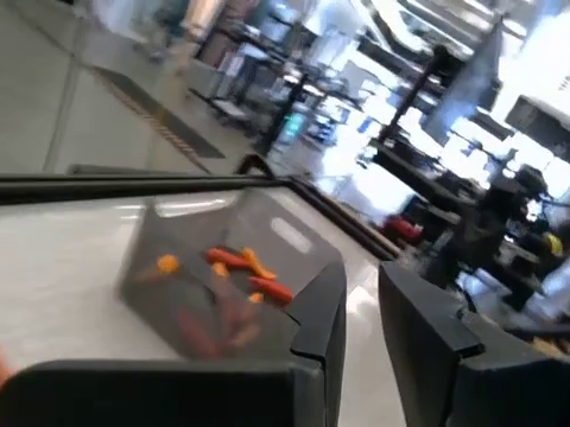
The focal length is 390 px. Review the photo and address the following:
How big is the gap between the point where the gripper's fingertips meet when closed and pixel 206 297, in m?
0.19

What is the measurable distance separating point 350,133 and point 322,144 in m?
0.32

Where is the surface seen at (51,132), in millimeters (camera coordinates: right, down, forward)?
(-1338, -469, 2356)

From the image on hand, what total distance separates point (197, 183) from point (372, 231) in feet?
1.42

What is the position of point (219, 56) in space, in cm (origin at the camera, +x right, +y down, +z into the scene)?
(-71.3, -173.2, 433.2)

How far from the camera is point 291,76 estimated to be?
13.641ft

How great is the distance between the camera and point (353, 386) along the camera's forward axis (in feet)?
1.24

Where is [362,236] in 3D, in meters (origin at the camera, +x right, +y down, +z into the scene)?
(0.163, 0.048, 0.788)

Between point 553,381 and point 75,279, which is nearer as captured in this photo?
point 553,381

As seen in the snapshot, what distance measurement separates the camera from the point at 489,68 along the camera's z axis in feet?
4.91

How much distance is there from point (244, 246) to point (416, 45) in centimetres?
397.6

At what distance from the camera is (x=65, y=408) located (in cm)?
3.8

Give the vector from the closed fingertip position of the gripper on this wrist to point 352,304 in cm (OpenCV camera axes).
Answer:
(7.3, 10.7, 42.2)

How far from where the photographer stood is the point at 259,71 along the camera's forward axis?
4.25 metres

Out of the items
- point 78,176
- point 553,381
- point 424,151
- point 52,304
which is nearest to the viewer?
point 553,381

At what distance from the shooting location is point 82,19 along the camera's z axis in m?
4.57

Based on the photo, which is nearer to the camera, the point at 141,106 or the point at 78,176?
the point at 78,176

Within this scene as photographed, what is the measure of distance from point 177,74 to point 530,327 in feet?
14.74

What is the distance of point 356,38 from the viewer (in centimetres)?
395.9

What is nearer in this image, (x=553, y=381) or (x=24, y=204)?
(x=553, y=381)

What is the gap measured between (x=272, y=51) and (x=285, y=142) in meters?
0.99

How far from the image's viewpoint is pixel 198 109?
4211mm

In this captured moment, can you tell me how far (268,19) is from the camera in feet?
13.65

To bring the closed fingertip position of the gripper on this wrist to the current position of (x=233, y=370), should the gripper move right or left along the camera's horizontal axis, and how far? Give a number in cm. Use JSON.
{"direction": "left", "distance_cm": 2.6}

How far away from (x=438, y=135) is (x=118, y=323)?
1419 mm

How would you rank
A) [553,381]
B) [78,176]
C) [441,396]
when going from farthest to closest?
1. [78,176]
2. [441,396]
3. [553,381]

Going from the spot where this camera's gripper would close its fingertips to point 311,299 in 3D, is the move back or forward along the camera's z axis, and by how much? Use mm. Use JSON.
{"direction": "back", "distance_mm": 29}
